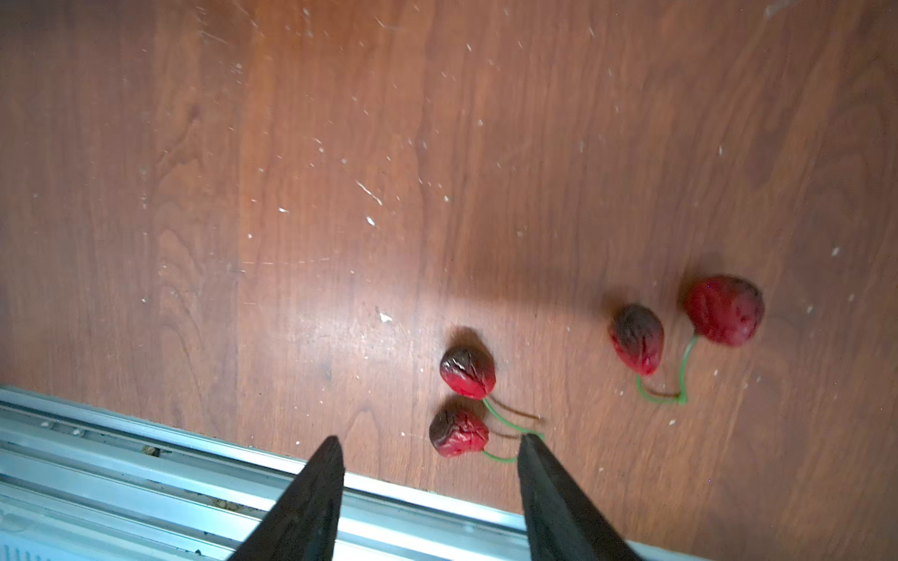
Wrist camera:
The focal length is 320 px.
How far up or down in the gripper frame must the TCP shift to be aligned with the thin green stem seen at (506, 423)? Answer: down by 7.9 cm
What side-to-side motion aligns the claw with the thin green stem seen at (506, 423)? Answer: right by 4.8 cm
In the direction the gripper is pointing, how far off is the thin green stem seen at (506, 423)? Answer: about 7.4 cm
